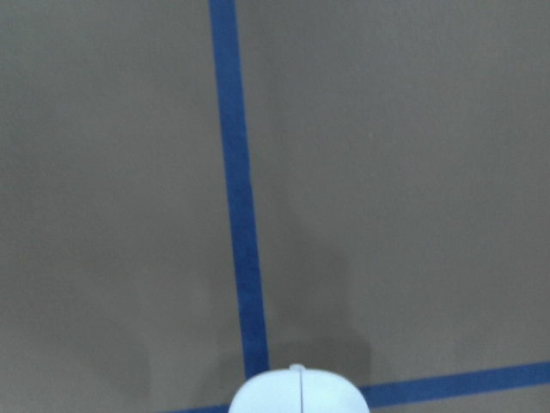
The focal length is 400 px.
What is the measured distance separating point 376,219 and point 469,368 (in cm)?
7.8

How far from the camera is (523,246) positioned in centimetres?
17.1

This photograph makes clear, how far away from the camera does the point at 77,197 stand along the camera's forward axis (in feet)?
0.528

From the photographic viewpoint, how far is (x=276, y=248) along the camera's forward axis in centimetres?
16.6

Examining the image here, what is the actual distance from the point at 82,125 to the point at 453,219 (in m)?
0.155

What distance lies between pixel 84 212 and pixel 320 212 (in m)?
0.096

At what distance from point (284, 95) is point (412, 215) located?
72 millimetres

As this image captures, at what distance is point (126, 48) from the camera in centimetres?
15.5

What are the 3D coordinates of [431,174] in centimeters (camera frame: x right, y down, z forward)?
(6.5, -1.4, 16.4)

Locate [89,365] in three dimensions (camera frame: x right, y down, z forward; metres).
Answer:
(-0.077, 0.065, 0.166)

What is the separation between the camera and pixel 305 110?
16.1 centimetres

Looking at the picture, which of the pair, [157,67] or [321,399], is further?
[157,67]

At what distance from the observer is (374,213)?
0.164 metres

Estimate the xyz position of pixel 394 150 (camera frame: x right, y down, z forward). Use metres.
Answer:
(0.049, -0.024, 0.163)

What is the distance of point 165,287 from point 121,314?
0.022 m

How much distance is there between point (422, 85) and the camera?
0.162m

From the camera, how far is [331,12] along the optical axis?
159 millimetres

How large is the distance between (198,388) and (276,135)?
0.360 feet

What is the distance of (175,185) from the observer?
15.9cm

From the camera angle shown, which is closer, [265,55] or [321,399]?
[321,399]
